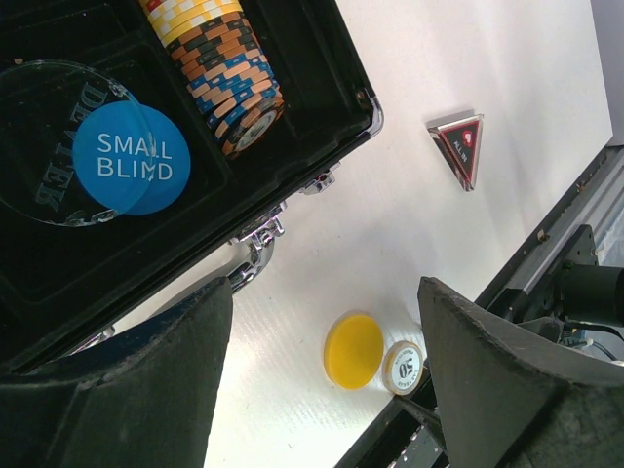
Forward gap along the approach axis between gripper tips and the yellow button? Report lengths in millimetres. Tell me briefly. Around 41 mm to go.
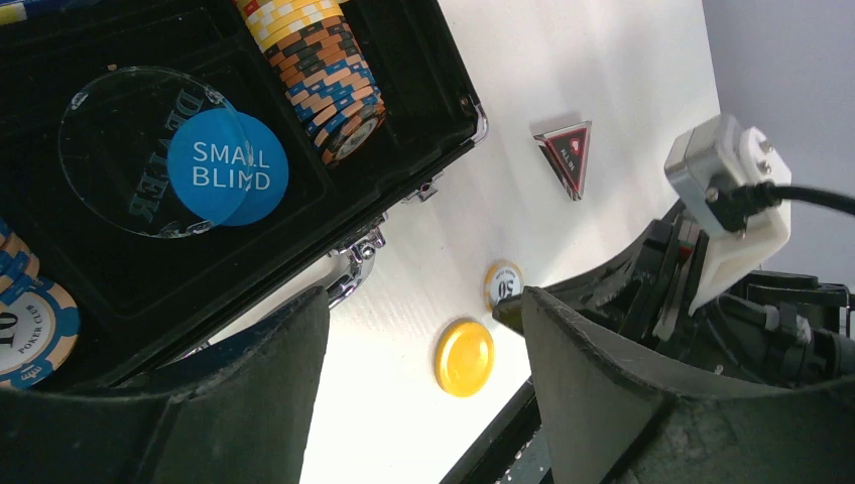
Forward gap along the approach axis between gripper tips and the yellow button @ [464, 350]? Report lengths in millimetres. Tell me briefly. Around 45 mm to go.
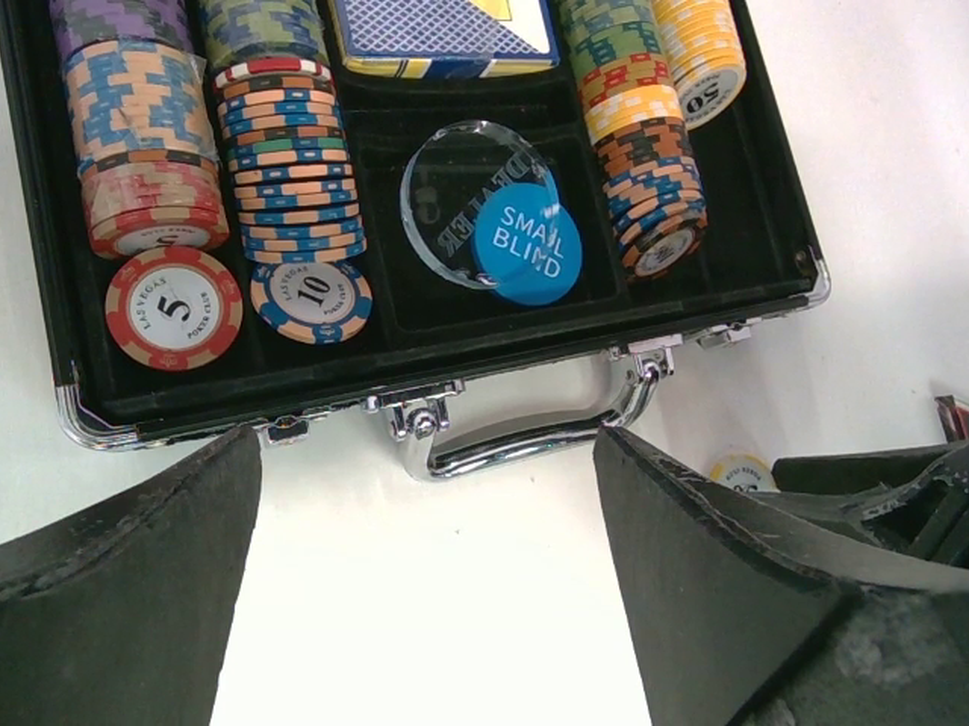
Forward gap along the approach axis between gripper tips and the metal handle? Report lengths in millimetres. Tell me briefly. Around 41 mm to go.
